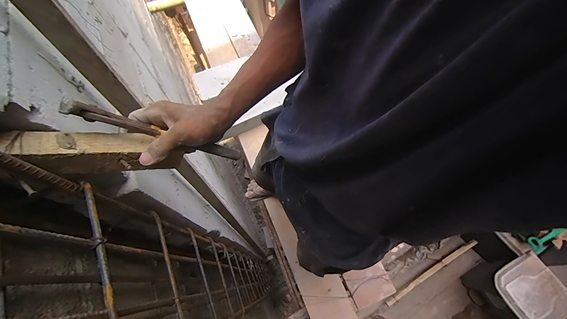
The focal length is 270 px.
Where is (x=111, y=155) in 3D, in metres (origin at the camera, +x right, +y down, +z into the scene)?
(-0.195, -0.004, 0.303)

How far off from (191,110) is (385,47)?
255mm

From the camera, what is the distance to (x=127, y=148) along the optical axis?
0.312 meters

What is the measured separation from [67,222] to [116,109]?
0.654 ft

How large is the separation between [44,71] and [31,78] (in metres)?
0.044

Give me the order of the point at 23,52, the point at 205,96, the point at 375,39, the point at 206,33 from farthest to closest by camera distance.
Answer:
the point at 206,33 → the point at 205,96 → the point at 23,52 → the point at 375,39

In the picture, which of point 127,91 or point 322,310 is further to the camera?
point 322,310

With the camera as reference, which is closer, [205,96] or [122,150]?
[122,150]

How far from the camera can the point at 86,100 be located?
389 millimetres

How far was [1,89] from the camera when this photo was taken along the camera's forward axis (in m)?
0.239

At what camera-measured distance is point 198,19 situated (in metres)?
1.628

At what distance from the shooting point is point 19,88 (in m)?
0.262

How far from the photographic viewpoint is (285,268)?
1.502 meters

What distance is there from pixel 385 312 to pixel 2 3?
2503 mm

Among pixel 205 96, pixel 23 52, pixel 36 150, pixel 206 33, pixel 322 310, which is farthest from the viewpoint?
pixel 206 33

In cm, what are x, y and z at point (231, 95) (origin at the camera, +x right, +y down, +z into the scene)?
(-6.8, -8.5, 35.2)

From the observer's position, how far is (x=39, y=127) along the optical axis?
27.6cm

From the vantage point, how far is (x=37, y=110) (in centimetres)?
27.5

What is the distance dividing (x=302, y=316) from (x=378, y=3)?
121.1cm

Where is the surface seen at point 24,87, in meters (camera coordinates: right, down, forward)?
(-0.262, -0.073, 0.270)

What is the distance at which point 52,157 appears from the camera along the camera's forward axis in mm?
272

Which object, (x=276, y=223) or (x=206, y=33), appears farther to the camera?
(x=206, y=33)

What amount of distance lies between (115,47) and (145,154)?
51.6 centimetres
